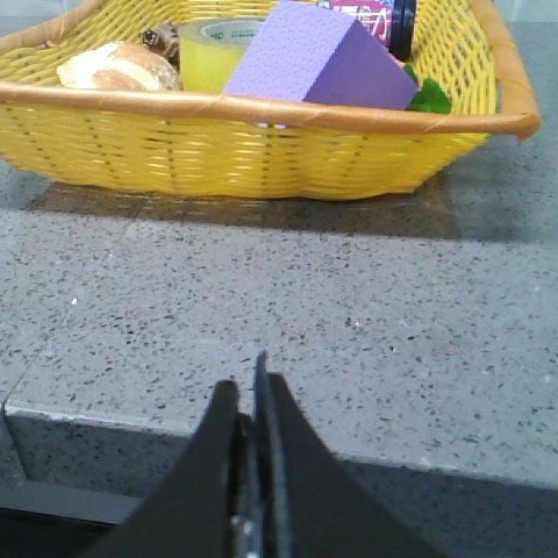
Operator: Scanning the image left to right, which of the purple block located at (315, 55) or the tape located at (214, 45) would the arm reach last?
Robot: the purple block
Operator: If the bread roll located at (121, 64) were removed, would the number of items to the left of the gripper, from the camera's view, go down?
Robot: yes
Operator: To hide the bread roll located at (121, 64), which half of the photo should you cover, the right or left?
Robot: left
Operator: If the purple block located at (315, 55) and the tape located at (214, 45) traded places, would the tape located at (214, 45) end up to the left or right of the purple block located at (315, 55)?
Robot: right
